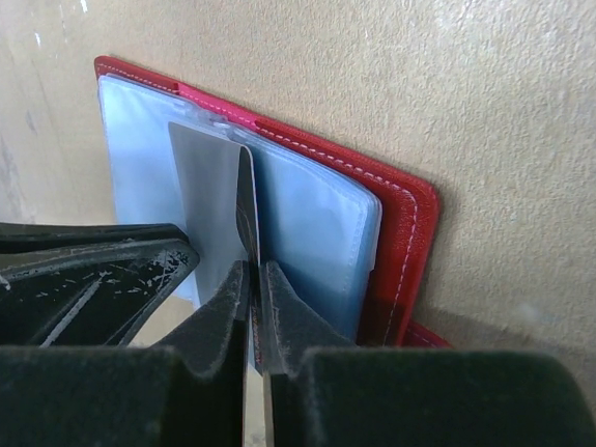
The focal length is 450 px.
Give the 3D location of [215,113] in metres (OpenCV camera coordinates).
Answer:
(-0.028, -0.037, 0.148)

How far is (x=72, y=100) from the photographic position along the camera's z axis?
0.764ft

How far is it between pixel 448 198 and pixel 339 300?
0.148 ft

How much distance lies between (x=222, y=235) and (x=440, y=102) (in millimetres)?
93

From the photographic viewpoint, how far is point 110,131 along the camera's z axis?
0.196 m

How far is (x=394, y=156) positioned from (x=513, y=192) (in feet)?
0.090

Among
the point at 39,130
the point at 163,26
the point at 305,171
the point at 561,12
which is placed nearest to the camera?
the point at 561,12

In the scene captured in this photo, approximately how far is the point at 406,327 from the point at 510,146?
2.26 inches

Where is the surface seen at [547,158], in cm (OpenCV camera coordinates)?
(4.5, -1.2, 8.6)

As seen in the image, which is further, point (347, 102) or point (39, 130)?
point (39, 130)

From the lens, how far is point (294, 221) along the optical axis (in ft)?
0.437

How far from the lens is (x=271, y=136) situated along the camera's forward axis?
0.436 feet

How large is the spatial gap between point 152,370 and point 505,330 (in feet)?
0.308

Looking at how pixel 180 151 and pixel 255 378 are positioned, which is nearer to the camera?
pixel 255 378

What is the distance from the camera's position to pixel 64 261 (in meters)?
0.144

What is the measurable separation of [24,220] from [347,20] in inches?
17.48

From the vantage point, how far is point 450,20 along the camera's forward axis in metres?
0.088

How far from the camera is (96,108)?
0.702ft

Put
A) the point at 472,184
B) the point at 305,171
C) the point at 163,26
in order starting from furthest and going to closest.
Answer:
the point at 163,26 > the point at 305,171 > the point at 472,184

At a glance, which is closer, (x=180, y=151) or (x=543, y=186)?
(x=543, y=186)

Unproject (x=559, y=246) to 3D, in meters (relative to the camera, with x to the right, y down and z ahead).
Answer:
(0.050, 0.004, 0.090)

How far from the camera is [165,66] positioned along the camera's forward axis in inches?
6.28

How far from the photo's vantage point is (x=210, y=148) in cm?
14.9
